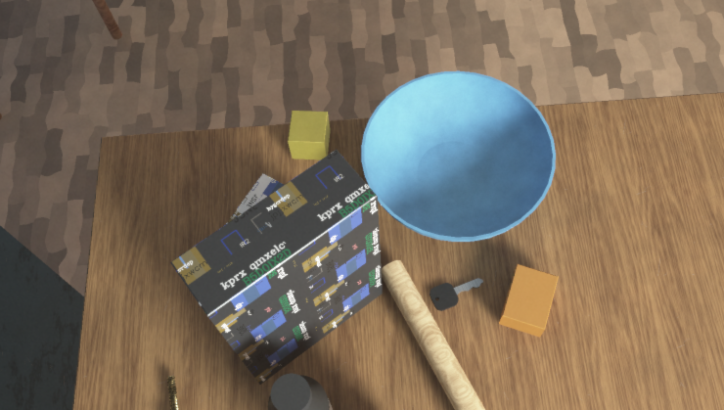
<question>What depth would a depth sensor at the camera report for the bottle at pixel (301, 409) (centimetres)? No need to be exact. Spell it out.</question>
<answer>Fifty-six centimetres</answer>
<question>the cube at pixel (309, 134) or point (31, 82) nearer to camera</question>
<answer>The cube at pixel (309, 134)</answer>
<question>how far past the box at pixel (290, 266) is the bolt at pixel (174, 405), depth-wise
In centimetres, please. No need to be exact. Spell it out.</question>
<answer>Sixteen centimetres</answer>
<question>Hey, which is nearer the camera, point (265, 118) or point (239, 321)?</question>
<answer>Point (239, 321)</answer>
